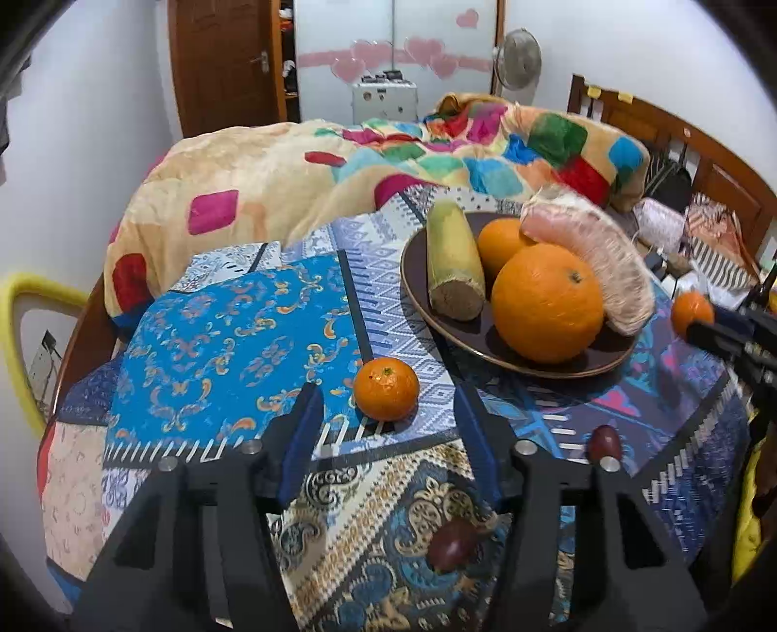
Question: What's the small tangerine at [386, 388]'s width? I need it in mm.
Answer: about 33 millimeters

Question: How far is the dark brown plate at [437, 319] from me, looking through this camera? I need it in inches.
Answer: about 7 inches

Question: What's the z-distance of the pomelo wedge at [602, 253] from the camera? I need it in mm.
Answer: about 149 millimeters

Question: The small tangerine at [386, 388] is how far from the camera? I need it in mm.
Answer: about 137 millimeters

